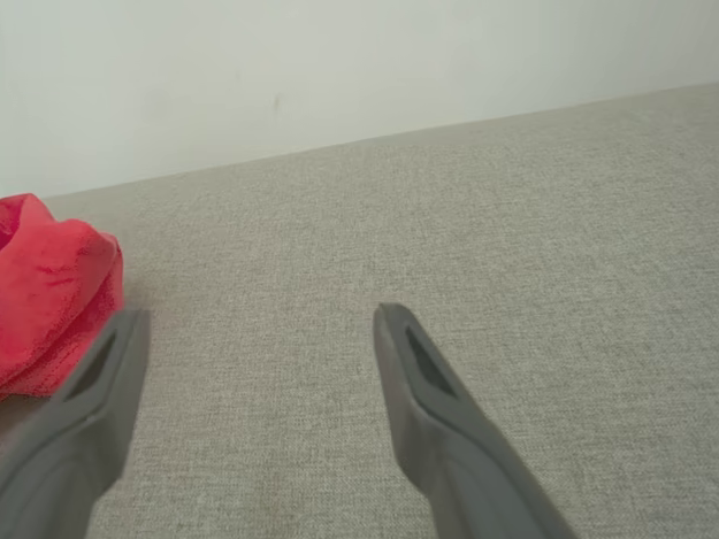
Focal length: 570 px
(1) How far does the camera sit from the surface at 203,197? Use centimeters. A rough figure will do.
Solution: Around 39 centimeters
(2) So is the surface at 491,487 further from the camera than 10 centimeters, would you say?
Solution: No
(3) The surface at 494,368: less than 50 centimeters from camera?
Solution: Yes
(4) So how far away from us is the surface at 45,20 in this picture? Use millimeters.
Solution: Around 557 millimeters
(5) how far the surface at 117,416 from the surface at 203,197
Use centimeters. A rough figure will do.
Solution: Around 33 centimeters
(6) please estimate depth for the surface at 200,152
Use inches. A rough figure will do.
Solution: Around 25 inches
